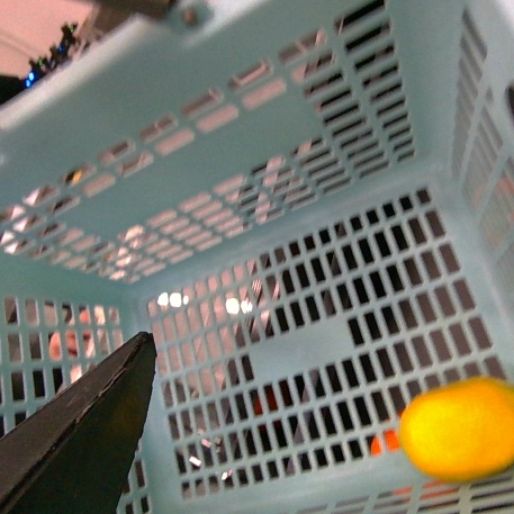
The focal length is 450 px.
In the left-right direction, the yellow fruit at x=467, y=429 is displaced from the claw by 8.8 cm to the right.
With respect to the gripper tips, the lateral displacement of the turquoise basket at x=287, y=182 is 1.6 cm to the left.
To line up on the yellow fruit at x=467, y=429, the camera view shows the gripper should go down.
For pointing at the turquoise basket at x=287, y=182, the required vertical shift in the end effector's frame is down.
